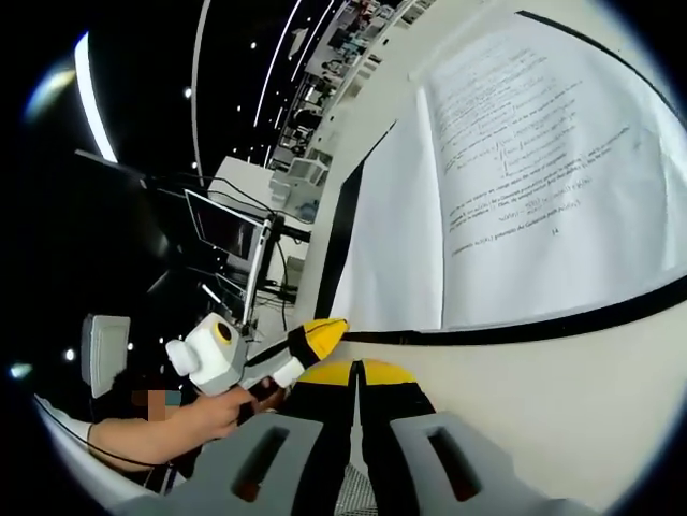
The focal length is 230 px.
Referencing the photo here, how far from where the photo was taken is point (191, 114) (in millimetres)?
2076

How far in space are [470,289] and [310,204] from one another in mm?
3990

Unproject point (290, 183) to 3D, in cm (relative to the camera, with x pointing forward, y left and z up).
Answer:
(345.4, 102.0, 130.2)

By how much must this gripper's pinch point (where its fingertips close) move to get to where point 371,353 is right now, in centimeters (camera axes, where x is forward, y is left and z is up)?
(7.1, -1.4, -2.1)

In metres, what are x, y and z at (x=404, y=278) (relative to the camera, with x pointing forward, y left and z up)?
(0.175, -0.040, -0.013)

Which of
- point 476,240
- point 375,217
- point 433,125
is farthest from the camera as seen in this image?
point 375,217

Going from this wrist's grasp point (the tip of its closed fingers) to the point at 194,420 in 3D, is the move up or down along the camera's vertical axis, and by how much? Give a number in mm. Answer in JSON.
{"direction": "down", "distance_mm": 134}

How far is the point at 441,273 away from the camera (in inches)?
5.37

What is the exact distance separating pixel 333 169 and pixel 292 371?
2.042 feet

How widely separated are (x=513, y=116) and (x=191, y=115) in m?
3.734

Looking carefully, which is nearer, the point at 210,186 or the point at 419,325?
the point at 419,325

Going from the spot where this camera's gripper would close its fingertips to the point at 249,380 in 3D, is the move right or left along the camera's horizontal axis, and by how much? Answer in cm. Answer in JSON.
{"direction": "left", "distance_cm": 11.1}

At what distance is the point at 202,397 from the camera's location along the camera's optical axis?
0.641ft

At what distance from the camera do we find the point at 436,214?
15.7 centimetres

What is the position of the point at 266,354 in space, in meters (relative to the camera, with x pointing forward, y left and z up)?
(0.234, 0.099, -0.105)

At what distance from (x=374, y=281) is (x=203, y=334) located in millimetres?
183

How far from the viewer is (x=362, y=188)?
1.159 ft

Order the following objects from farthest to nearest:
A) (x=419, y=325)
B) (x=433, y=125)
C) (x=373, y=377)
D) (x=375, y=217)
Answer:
1. (x=375, y=217)
2. (x=433, y=125)
3. (x=419, y=325)
4. (x=373, y=377)

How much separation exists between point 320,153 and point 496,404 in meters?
3.298

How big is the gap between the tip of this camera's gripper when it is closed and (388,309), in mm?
68

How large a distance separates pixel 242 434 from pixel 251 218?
54.2 centimetres

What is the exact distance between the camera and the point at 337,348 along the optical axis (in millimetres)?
264

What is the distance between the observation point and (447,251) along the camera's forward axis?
0.452 ft

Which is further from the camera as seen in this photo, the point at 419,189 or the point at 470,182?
the point at 419,189

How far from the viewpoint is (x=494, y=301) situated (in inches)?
3.75

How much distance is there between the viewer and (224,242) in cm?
68.4

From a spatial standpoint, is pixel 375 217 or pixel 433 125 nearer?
pixel 433 125
